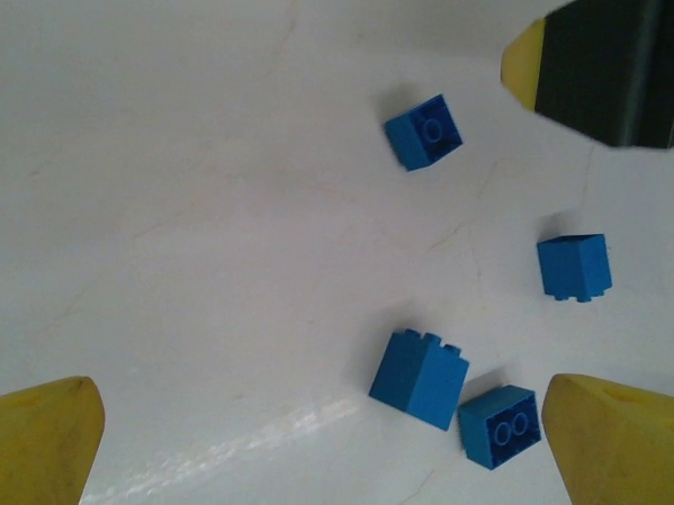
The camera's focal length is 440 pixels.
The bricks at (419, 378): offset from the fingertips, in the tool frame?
right: 2.0 in, down: 3.5 in, forward: 3.9 in
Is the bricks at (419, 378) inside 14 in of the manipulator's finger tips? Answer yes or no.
yes
